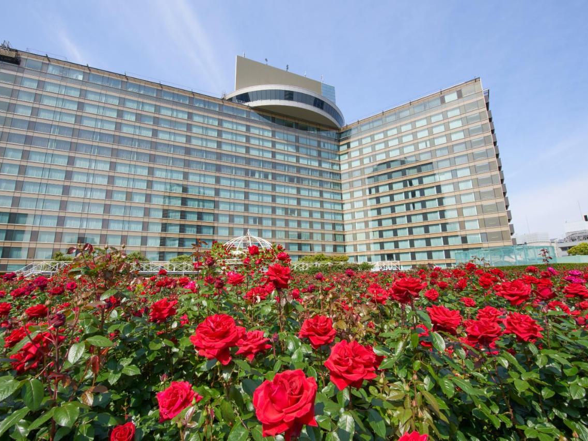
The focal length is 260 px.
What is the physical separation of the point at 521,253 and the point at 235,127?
48005mm

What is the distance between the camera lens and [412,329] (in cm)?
235

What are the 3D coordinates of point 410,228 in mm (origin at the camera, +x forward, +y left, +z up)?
(50146, -22207, -1517)

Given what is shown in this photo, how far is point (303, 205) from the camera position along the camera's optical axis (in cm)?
5529

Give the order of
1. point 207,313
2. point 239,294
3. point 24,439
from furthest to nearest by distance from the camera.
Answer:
point 239,294
point 207,313
point 24,439

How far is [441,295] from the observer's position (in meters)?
6.08

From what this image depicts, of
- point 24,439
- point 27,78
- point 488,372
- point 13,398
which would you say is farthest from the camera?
point 27,78

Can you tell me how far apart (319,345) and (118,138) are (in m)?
50.7

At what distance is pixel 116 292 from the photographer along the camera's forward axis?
2673 millimetres

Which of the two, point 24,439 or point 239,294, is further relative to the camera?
point 239,294

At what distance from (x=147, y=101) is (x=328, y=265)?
4187 centimetres

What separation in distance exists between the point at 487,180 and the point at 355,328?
169 feet

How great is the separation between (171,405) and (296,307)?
5.24 feet

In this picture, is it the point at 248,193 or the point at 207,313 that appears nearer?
the point at 207,313

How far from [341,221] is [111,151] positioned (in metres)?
44.8

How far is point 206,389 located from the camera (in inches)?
82.9

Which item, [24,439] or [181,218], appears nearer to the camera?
[24,439]

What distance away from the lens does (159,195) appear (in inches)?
1662

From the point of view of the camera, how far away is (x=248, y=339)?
1.92 metres

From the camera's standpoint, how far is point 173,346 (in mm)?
2498

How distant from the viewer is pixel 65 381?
1.72 metres

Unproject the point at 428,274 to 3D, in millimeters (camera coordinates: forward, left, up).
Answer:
(9248, -4707, -1911)

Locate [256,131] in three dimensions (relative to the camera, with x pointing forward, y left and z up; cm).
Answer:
(5393, 774, 1835)
